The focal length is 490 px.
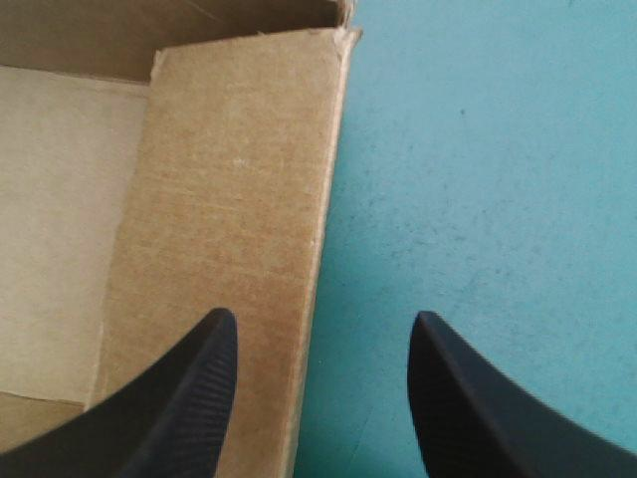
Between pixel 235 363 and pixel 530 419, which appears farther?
pixel 235 363

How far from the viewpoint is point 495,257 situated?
0.852 ft

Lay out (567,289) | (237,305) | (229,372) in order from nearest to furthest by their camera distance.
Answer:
(229,372) < (237,305) < (567,289)

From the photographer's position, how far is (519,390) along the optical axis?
0.279 feet

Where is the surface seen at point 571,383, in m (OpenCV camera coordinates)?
(0.129, 0.085, 0.252)

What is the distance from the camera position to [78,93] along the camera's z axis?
0.899 ft

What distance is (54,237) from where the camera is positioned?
269mm

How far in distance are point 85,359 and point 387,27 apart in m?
0.24

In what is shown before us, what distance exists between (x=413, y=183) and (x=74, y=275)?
190 millimetres

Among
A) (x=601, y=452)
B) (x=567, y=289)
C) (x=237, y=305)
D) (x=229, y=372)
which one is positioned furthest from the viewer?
(x=567, y=289)

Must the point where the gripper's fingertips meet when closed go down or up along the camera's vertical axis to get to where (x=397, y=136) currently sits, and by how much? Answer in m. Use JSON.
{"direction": "up", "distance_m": 0.075}

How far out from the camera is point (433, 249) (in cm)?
26.2

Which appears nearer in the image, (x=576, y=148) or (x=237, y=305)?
(x=237, y=305)

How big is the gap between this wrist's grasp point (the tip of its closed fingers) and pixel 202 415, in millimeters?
38

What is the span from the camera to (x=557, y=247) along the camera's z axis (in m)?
0.26

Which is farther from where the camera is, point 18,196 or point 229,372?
point 18,196

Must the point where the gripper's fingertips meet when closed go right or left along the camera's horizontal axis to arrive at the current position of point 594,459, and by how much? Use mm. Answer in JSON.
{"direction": "right", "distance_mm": 34}

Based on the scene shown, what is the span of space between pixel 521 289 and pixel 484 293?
0.02m

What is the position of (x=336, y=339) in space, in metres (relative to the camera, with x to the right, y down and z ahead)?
(0.010, 0.065, 0.259)

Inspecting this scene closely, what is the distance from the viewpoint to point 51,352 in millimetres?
264

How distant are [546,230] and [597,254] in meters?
0.03

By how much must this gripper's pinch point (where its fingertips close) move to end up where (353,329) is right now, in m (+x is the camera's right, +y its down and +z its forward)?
(0.018, 0.028, 0.137)

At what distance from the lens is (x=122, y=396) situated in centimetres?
8.0

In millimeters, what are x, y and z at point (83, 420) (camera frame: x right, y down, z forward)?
(-34, 30, 73)

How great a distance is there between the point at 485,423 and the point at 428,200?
0.20 metres

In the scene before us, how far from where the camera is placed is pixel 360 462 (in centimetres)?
25.3

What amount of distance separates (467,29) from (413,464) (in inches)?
9.16
